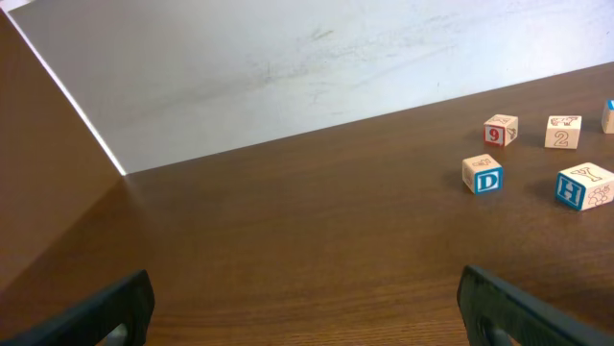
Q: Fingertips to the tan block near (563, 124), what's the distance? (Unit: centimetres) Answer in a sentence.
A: The distance from the fingertips to the tan block near (563, 124) is 41.3cm.
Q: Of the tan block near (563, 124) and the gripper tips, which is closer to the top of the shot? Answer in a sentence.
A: The tan block near (563, 124) is nearer the top of the shot than the gripper tips.
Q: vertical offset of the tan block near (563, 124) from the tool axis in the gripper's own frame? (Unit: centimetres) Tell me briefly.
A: The gripper should go 3.5cm down.
